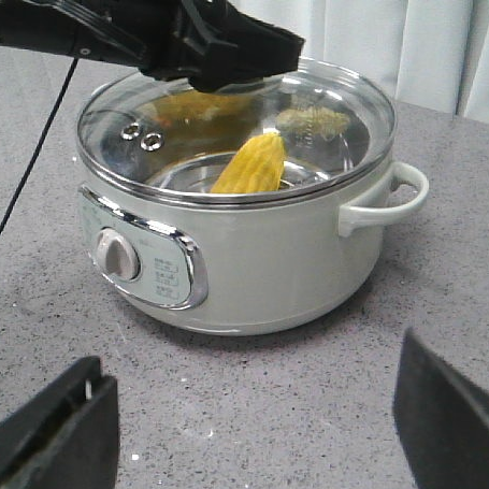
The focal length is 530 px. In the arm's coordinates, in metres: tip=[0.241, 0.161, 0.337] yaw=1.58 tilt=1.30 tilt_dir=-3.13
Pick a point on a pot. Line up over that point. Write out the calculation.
Pot: pixel (235, 263)
Spot straight below the gripper: below the picture
Error right in the picture: about -0.013 m
Error up in the picture: about 0.193 m
Picture right, in the arm's axes = (cos(yaw), sin(yaw)) = (cos(1.58), sin(1.58)) = (-0.009, 1.000)
Picture up, in the arm's axes = (-sin(yaw), cos(yaw)) = (-1.000, -0.009)
Move = error right * picture right + error up * picture up = -0.013 * (-0.009, 1.000) + 0.193 * (-1.000, -0.009) = (-0.193, -0.015) m
New position = tip + move = (0.241, 0.161) + (-0.193, -0.015) = (0.048, 0.146) m
Distance to move = sqrt((-0.193)^2 + (-0.015)^2) = 0.194 m
Lined up before moving (within 0.02 m)? 0.194 >= 0.02, so no
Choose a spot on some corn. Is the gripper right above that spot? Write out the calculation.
Corn: pixel (254, 169)
Spot straight below the gripper: below the picture
Error right in the picture: about 0.001 m
Error up in the picture: about 0.316 m
Picture right, in the arm's axes = (cos(yaw), sin(yaw)) = (cos(1.58), sin(1.58)) = (-0.009, 1.000)
Picture up, in the arm's axes = (-sin(yaw), cos(yaw)) = (-1.000, -0.009)
Move = error right * picture right + error up * picture up = 0.001 * (-0.009, 1.000) + 0.316 * (-1.000, -0.009) = (-0.316, -0.002) m
New position = tip + move = (0.241, 0.161) + (-0.316, -0.002) = (-0.075, 0.159) m
Distance to move = sqrt((-0.316)^2 + (-0.002)^2) = 0.316 m
Lined up (within 0.02 m)? 0.316 >= 0.02, so no
